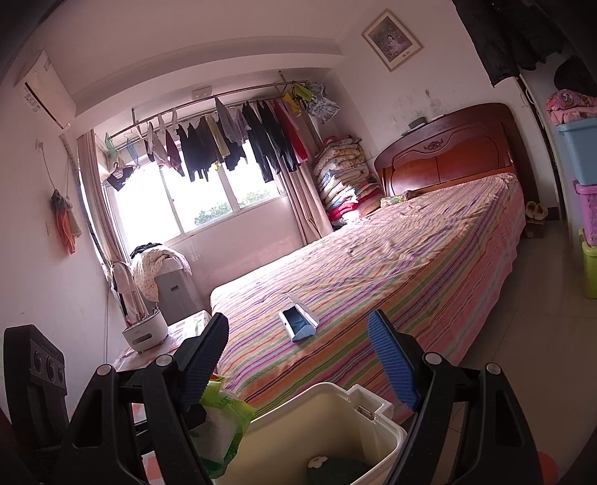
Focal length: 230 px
### Tell me the distance from the viewpoint to the point at 169,157. A rough figure will do.
2.0 m.

### What depth does the camera see the point at 315,199 at? A rough figure will do.
2.9 m.

### From the camera, how far is the point at 316,235? A rough figure will do.
3.0 m.

### Tell me the distance between the camera and the point at 337,416. A rough figure will do.
0.3 m.

